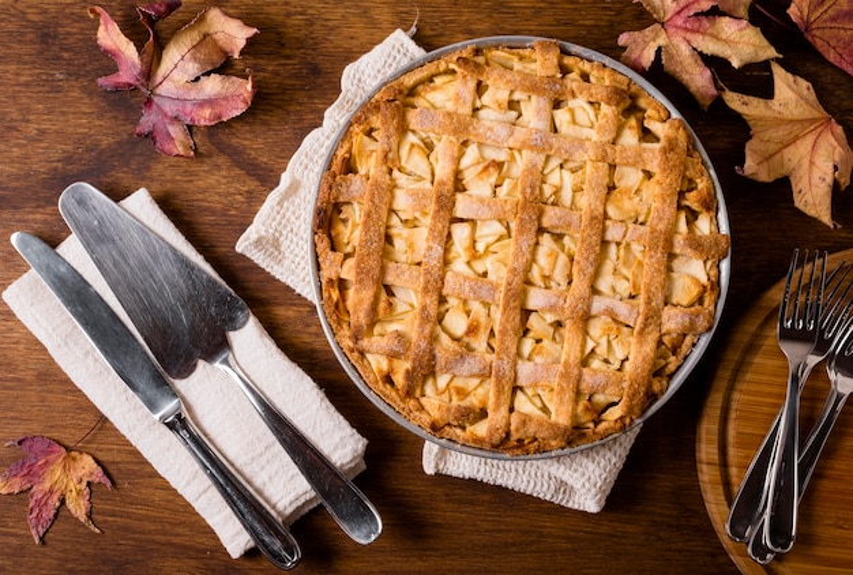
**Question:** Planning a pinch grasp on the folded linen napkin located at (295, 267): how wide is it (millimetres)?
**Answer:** I'd estimate 173 millimeters.

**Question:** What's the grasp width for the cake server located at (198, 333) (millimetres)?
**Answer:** Somewhere near 66 millimeters.

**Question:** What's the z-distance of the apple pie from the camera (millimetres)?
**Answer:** 706 millimeters, roughly.

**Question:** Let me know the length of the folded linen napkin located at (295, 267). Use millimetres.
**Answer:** 294 millimeters.

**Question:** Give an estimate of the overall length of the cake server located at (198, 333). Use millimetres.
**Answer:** I'd guess 300 millimeters.

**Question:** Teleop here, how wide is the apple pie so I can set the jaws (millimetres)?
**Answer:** I'd say 244 millimeters.

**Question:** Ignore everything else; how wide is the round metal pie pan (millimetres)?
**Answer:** Best guess: 251 millimeters.

